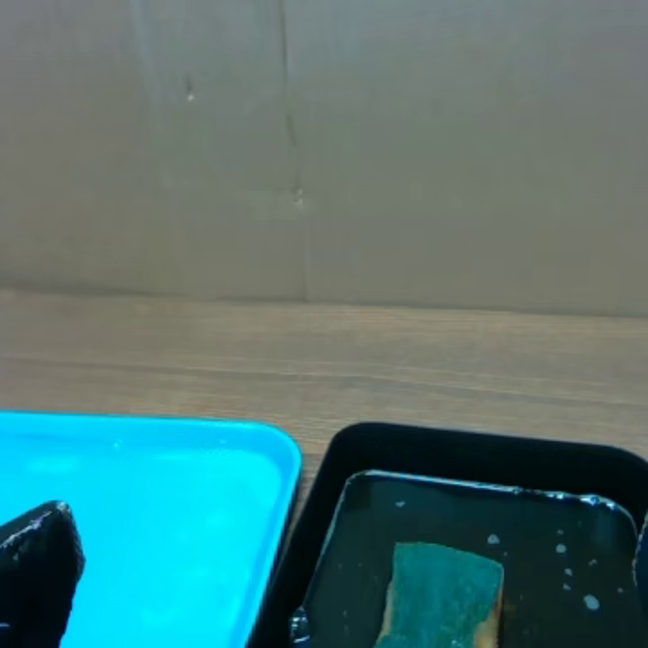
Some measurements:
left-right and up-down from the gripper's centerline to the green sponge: Right 0.039 metres; down 0.153 metres.
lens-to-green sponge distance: 0.262 metres.
